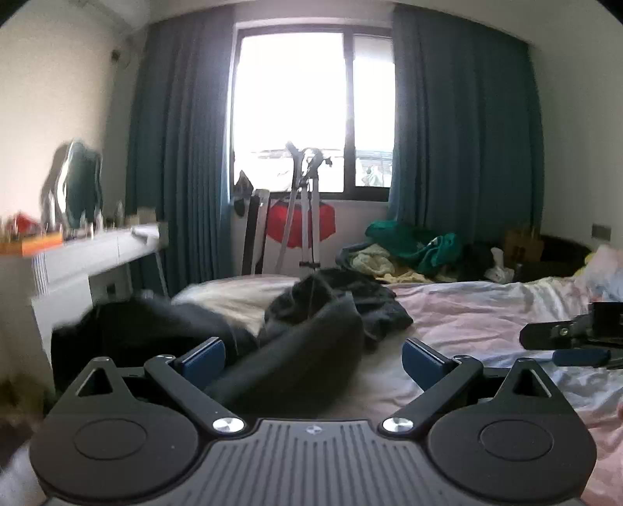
Question: which one closer to camera, the dark garment at (312, 350) or the point at (379, 80)? Reply in plain English.
Answer: The dark garment at (312, 350) is the nearer one.

Question: Along the viewing direction, how far away is the point at (141, 201) (m)? Reply in plain English.
Answer: I'd estimate 1.91 meters.

Question: Let me check the distance from the point at (379, 80) to the dark garment at (312, 350). (in m) Reply in plain English.
Answer: Estimated: 2.23 meters.

Question: What is the distance between the camera and the point at (196, 235) (m)? Reply in plain English.
Answer: Roughly 1.95 meters from the viewpoint.

Question: i need the depth for the point at (188, 88)
(in m) Reply in plain English.
Answer: 1.71 meters.

Question: How far away does the point at (340, 132) sit from the point where this was shot (m)? Reply in plain English.
Answer: Around 1.98 meters.

Question: Now find how far the point at (188, 88) is from the point at (539, 109). (in m) Reply in plain English.
Answer: My estimate is 2.82 meters.

